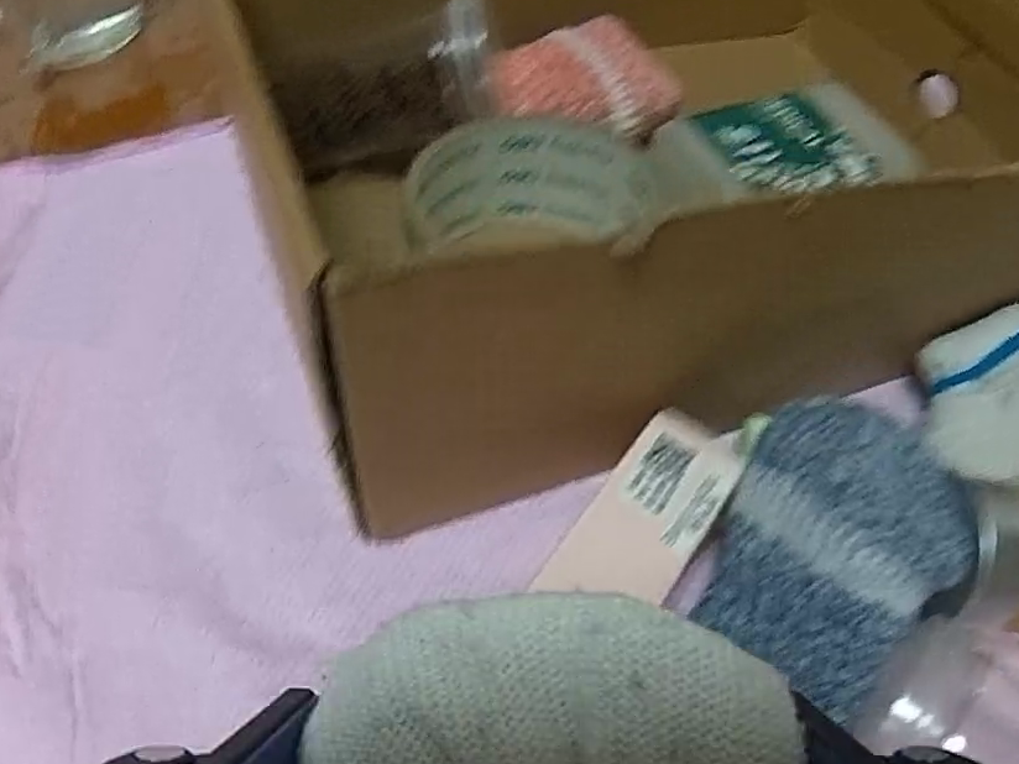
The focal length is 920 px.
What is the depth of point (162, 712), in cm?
22.5
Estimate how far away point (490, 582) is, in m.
0.255
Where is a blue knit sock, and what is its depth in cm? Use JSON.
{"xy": [848, 524], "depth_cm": 19.6}
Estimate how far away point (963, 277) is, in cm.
25.0
